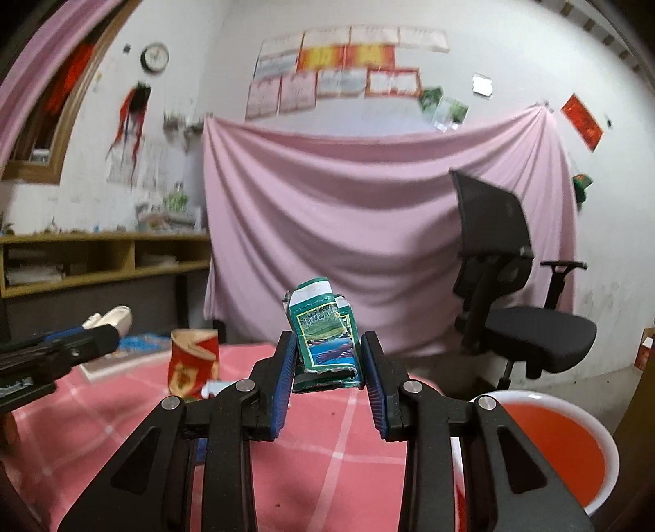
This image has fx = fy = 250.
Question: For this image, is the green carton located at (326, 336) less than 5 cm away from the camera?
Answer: no

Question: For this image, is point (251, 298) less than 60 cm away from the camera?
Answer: no

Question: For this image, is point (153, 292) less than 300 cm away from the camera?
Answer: yes

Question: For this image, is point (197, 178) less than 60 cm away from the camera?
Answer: no

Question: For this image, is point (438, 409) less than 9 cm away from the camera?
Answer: yes

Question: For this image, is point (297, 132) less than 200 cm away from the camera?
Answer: yes

